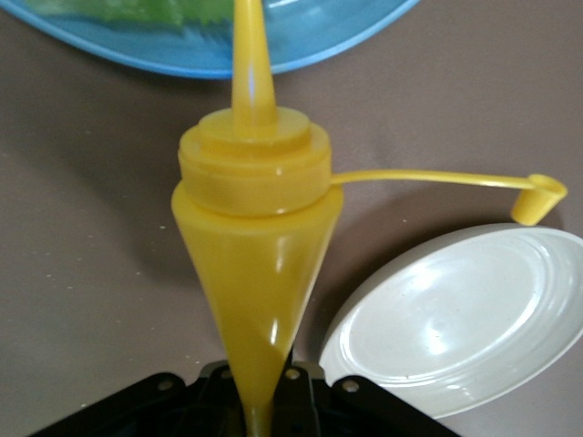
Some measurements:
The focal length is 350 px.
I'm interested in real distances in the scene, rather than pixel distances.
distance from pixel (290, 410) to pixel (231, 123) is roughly 78 millimetres
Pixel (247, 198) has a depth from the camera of 91 millimetres.
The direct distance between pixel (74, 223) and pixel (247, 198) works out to 122 millimetres.
